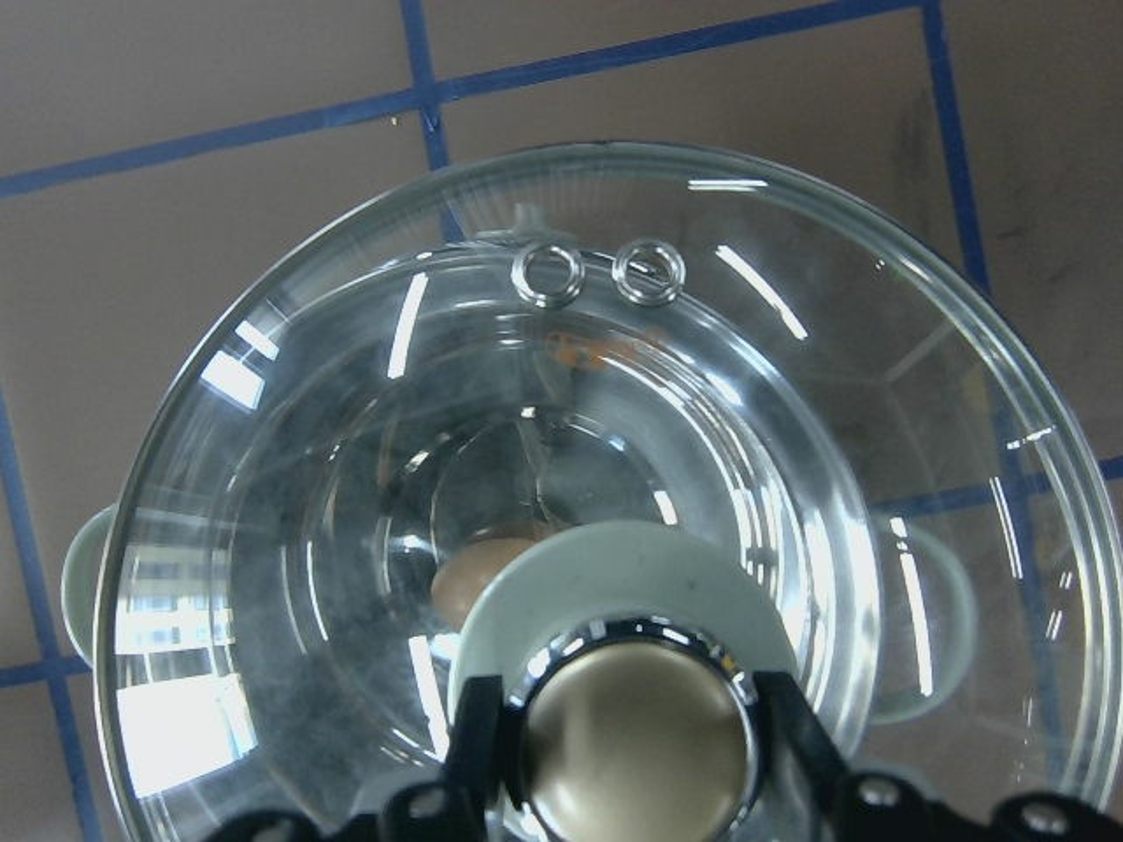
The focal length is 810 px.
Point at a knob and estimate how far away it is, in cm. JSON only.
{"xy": [641, 735], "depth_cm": 13.7}
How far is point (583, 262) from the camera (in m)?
0.215
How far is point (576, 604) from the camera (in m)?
0.153
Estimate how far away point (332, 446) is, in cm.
23.9
